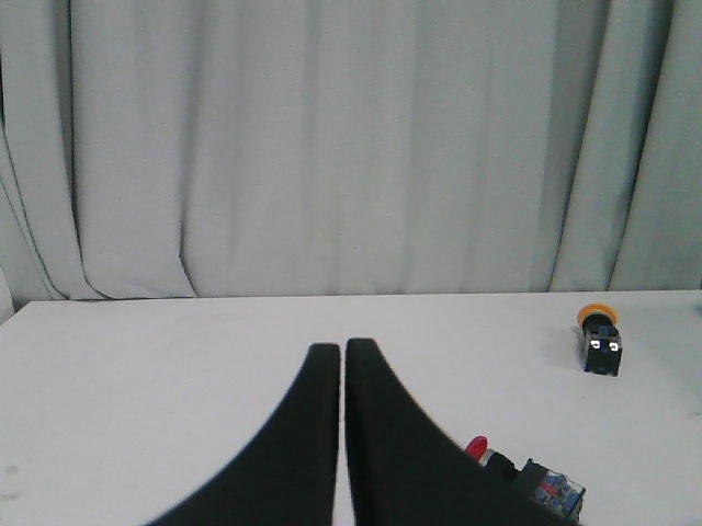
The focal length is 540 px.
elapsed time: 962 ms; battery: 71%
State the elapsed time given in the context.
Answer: The elapsed time is 962 ms.
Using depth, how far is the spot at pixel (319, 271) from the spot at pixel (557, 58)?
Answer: about 36.6 cm
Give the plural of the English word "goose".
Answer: Geese
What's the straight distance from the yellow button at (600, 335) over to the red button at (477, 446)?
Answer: about 21.5 cm
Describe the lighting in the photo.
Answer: Bright and even
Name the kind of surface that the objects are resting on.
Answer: A plain white tabletop
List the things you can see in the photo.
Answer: Two small black devices, one with an orange top and one with a red top, a white table, a pale curtain and dark gripper fingers.
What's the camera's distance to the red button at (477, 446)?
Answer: about 38.3 cm
